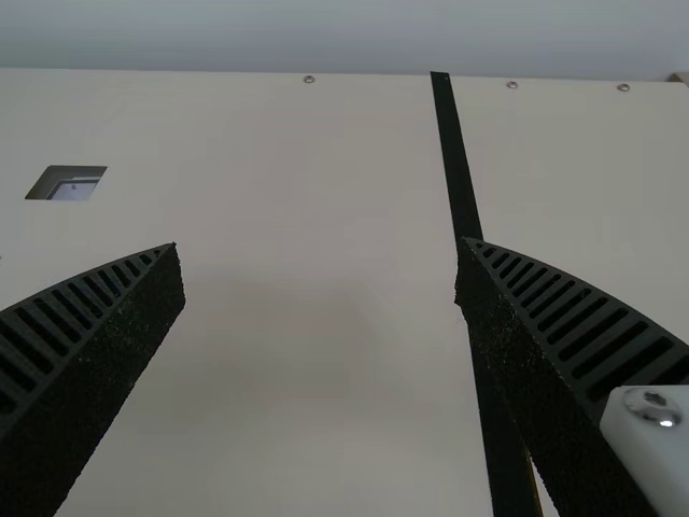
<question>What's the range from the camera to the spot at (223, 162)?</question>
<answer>43.5 cm</answer>
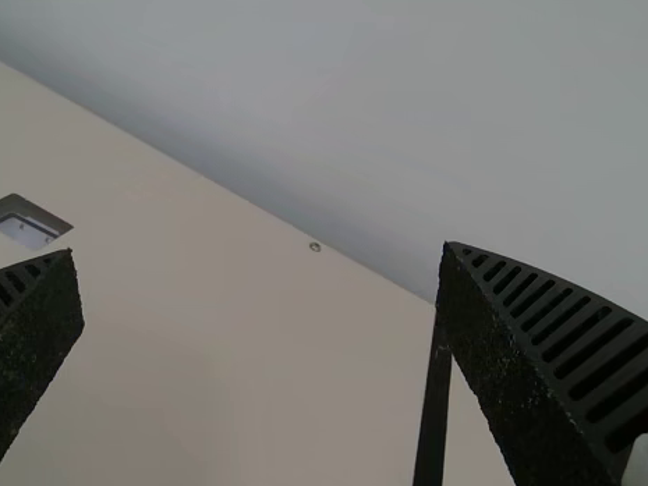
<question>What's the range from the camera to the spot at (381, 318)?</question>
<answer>56.6 cm</answer>
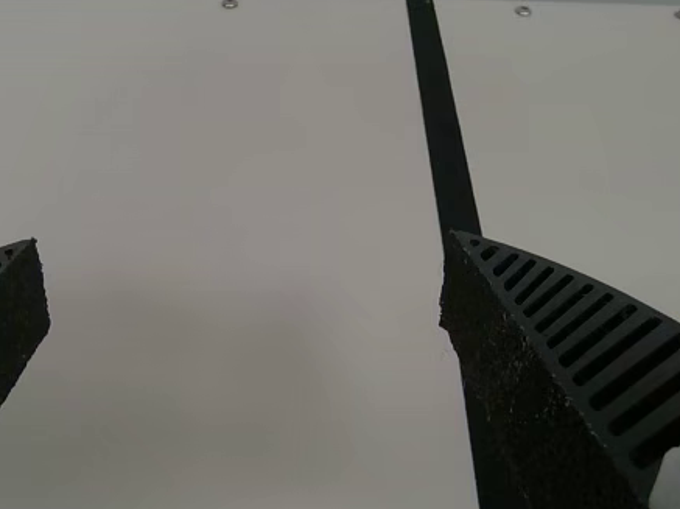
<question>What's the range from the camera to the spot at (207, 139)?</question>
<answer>41.7 cm</answer>
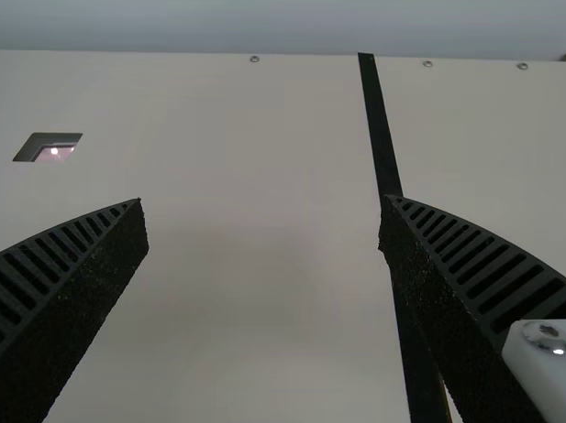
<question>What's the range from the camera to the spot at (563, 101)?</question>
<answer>47.5 cm</answer>
